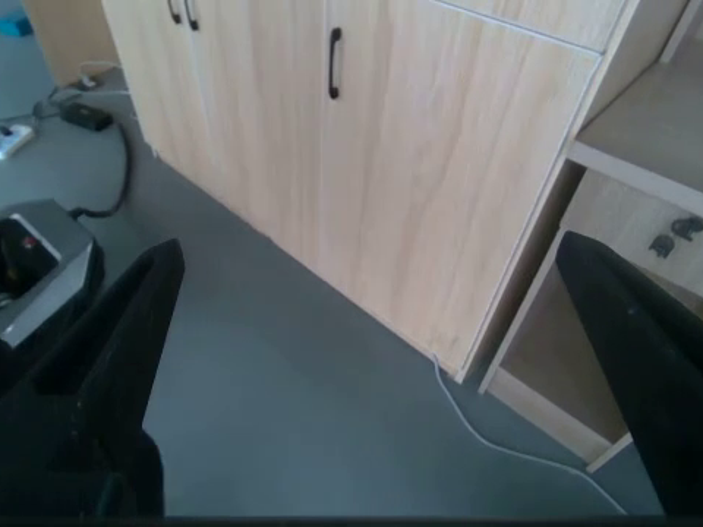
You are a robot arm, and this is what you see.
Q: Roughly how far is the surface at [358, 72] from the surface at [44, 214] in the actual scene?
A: Roughly 80.5 centimeters in a straight line.
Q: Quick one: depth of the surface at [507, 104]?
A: It's 67.4 centimeters away.
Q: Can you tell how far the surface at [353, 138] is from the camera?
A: Looks like 89.0 centimeters.
